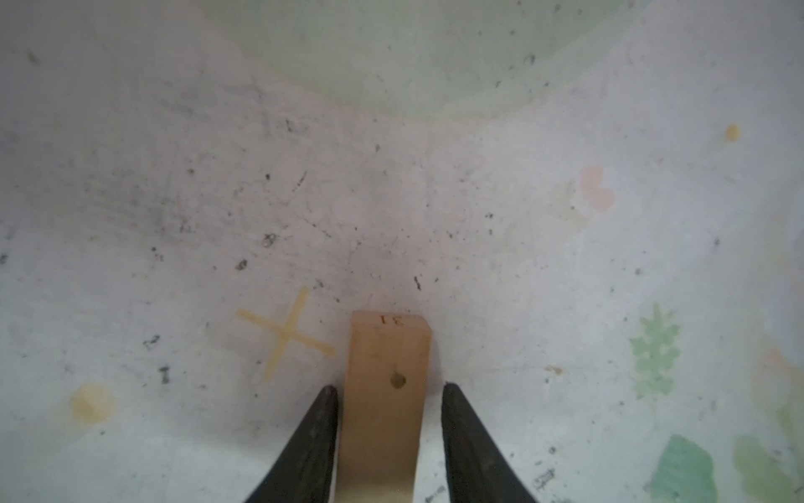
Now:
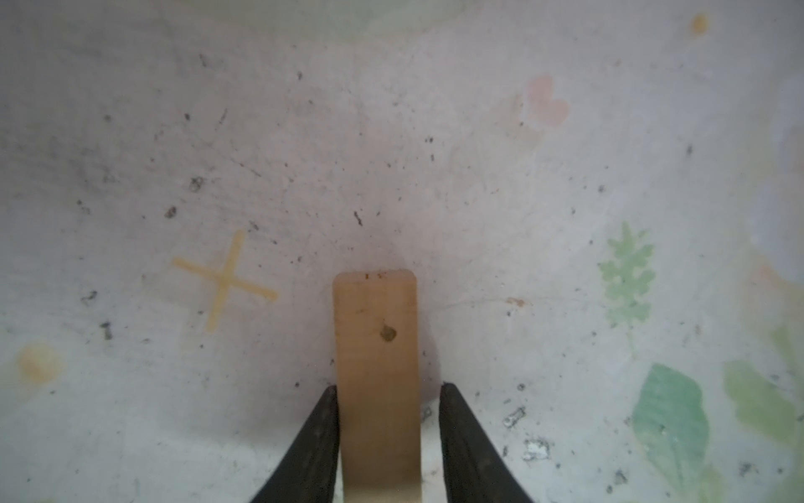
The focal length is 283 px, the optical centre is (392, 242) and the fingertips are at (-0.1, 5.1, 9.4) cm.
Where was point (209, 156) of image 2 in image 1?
[284, 214]
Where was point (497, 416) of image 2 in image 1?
[528, 477]
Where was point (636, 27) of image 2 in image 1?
[679, 130]
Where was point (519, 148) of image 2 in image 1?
[568, 229]
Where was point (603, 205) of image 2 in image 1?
[638, 286]
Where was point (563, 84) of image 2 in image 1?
[611, 174]
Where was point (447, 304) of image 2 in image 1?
[492, 368]
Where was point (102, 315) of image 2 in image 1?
[162, 359]
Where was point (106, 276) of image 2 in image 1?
[170, 321]
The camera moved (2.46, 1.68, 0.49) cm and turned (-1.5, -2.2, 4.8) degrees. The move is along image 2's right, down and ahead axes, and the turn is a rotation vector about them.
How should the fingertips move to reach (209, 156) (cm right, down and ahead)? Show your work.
Match in image 1: (284, 214)
Lens distortion: small
Without the rotation = (284, 214) rotated by (1.5, 2.2, -4.8) degrees = (294, 216)
Disparity in x = 294 - 209 = 85 px
Pixels from centre = 294 - 392 = -98 px
Depth = (focal length · move right - pixels from centre · move ahead) / disparity = (283 · 2.46 - (-98) · 0.49) / 85 = (696.18 - (-48.02)) / 85 = 744.2 / 85 = 8.8 cm
Right of the camera ≈ -5.6 cm
Down from the camera ≈ -2.5 cm
From the fingertips = (right, down, depth) - fingertips = (-5.6, -2.5, 8.8) - (-0.1, 5.1, 9.4) = (-5.5, -7.6, -0.6) cm
Is that point where the fingertips would close? no
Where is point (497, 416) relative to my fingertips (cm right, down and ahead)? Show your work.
Match in image 1: (528, 477)
Lens distortion: small
Without the rotation = (528, 477) rotated by (1.5, 2.2, -4.8) degrees = (558, 457)
Disparity in x = 558 - 497 = 61 px
Pixels from centre = 558 - 392 = 166 px
Depth = (focal length · move right - pixels from centre · move ahead) / disparity = (283 · 2.46 - 166 · 0.49) / 61 = (696.18 - 81.34) / 61 = 614.84 / 61 = 10.1 cm
Right of the camera ≈ 3.8 cm
Down from the camera ≈ 5.8 cm
From the fingertips = (right, down, depth) - fingertips = (3.8, 5.8, 10.1) - (-0.1, 5.1, 9.4) = (3.9, 0.7, 0.7) cm
Is that point where the fingertips would close? maybe
